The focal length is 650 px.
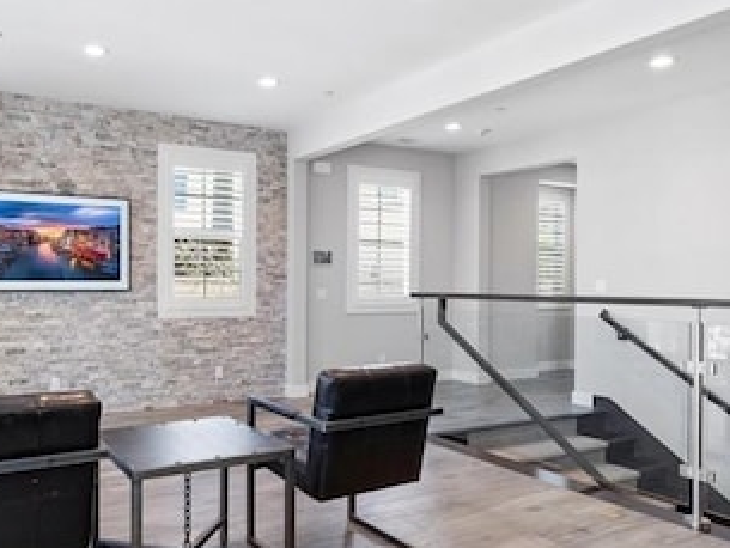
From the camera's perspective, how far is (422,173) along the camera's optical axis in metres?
7.95

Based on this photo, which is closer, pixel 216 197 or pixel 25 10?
pixel 25 10

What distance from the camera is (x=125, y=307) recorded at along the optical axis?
5.90 metres

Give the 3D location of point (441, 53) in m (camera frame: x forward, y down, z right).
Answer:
(4.68, -1.53, 0.49)

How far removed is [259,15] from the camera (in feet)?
12.6

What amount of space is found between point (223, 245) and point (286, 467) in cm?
421

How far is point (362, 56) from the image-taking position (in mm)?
4681

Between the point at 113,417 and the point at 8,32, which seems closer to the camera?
the point at 8,32

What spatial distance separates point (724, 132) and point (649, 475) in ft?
9.78

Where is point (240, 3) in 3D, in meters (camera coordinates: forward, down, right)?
(3.67, -1.55, -0.73)

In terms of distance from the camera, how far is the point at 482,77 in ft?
14.9

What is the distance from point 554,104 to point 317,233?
2619 millimetres

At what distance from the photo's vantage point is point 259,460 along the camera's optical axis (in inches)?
99.1

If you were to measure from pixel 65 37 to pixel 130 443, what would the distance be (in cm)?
289

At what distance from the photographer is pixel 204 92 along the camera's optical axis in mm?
5402

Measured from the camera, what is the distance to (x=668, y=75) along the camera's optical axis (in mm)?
5362

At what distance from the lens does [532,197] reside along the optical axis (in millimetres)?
8544

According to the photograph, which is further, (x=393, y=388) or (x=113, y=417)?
(x=113, y=417)

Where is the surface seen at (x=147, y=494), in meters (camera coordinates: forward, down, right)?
(3.72, 1.31, -1.31)

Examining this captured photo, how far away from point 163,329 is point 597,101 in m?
4.43

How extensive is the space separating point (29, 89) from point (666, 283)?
5.76 m

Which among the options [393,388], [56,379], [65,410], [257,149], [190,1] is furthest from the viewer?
[257,149]

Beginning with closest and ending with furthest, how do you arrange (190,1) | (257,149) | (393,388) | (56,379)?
(393,388)
(190,1)
(56,379)
(257,149)
